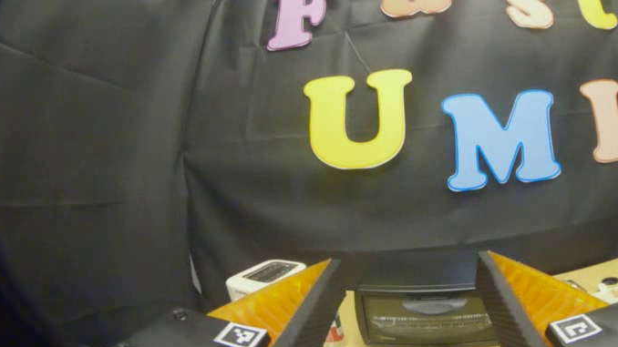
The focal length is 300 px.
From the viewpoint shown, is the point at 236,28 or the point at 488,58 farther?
the point at 236,28

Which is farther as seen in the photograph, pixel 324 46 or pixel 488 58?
pixel 324 46

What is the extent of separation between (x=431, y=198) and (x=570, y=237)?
50.1 centimetres

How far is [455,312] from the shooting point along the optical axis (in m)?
0.447

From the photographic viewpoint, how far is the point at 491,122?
0.726 meters

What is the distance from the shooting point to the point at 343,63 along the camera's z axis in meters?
0.897

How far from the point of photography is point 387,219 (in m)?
0.850

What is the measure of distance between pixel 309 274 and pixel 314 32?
1.006 metres

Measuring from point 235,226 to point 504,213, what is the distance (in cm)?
90.1

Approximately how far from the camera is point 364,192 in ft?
2.862

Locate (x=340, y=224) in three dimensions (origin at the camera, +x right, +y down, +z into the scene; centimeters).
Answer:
(9.1, 18.2, 90.0)

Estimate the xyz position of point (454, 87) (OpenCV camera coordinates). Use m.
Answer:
(0.437, -0.296, 0.772)

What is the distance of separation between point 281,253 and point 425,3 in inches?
43.89

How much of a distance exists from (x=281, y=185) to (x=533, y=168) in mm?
804

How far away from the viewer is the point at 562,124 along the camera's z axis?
2.086 feet

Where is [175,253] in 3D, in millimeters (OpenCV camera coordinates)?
(-510, 339, 962)

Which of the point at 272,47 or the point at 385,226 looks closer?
the point at 385,226

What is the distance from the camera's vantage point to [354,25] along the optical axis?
884 mm

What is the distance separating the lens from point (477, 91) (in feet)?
2.446

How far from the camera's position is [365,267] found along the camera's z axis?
87.9cm

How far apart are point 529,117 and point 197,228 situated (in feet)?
4.168
